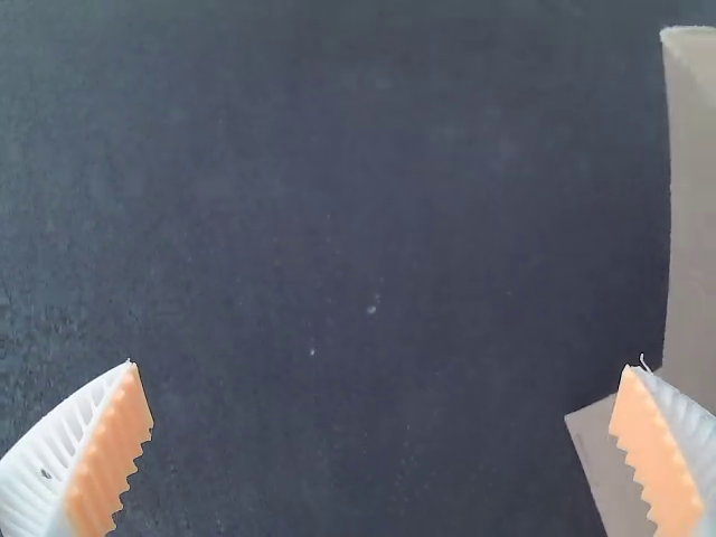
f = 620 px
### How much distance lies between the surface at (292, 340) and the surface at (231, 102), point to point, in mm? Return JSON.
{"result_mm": 146}

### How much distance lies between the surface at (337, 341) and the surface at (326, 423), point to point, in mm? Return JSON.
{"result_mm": 39}

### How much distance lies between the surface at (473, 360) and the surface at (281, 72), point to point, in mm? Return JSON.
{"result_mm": 200}

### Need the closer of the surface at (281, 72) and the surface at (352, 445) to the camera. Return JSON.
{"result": "surface at (352, 445)"}

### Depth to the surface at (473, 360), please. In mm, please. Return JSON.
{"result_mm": 292}

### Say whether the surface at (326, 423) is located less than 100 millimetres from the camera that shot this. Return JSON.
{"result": false}

